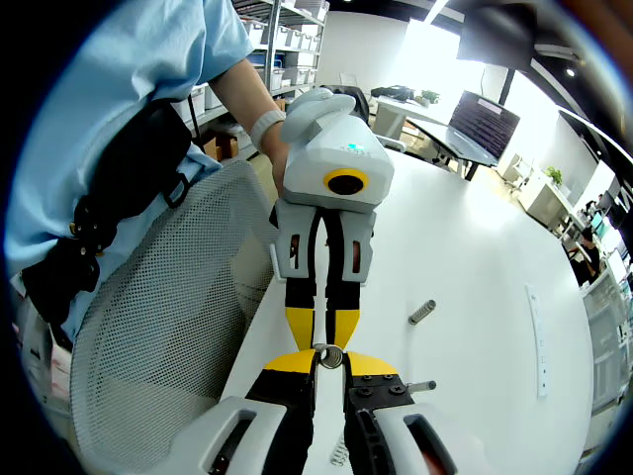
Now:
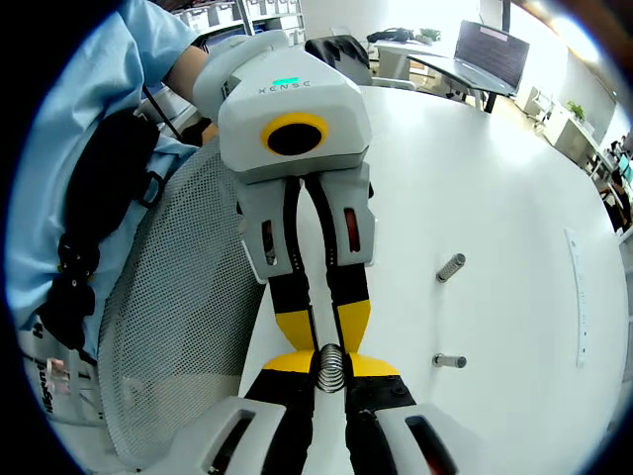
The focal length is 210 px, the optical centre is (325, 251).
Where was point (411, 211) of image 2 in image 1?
[391, 263]
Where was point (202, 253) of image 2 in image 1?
[202, 267]
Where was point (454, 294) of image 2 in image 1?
[424, 334]
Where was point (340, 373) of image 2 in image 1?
moved
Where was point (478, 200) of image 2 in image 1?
[448, 259]
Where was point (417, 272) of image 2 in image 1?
[393, 314]
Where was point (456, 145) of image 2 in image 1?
[435, 210]
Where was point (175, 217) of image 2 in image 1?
[187, 225]
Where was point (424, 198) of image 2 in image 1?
[403, 253]
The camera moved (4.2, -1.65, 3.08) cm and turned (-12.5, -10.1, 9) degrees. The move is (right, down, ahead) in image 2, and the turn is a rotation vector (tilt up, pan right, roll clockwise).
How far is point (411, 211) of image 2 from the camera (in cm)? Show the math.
Same point in image 1: (391, 263)
Lens distortion: too large to triangulate
Depth ≈ 28.4 cm
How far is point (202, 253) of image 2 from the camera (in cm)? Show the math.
Same point in image 1: (202, 267)
Lens distortion: too large to triangulate
Depth ≈ 23.5 cm
